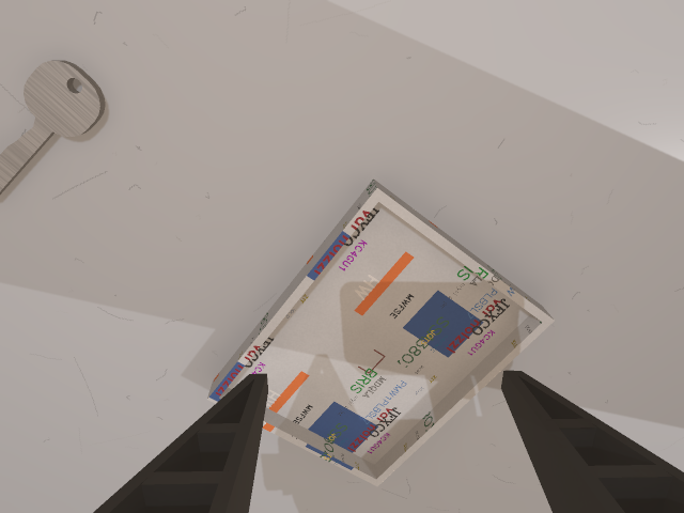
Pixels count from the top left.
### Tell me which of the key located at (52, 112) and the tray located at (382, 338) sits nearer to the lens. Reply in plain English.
The key is nearer the lens.

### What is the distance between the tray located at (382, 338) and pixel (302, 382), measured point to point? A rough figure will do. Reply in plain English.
Around 34 mm, point to point.

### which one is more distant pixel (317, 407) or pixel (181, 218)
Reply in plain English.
I'd go with pixel (317, 407).

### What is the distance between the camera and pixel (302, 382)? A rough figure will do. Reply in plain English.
Close to 174 mm.

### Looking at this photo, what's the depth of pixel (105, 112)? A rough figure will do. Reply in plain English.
135 mm or so.

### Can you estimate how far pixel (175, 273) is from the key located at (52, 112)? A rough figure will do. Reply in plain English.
Close to 58 mm.

